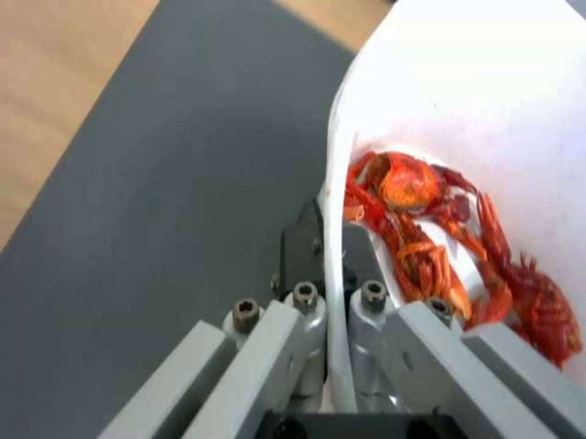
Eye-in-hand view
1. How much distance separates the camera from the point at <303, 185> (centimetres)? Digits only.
29.7
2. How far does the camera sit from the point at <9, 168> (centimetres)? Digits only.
21.2
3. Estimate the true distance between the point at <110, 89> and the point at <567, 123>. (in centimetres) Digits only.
34.9
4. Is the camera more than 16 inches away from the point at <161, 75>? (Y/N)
N
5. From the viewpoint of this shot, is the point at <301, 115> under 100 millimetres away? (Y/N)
N
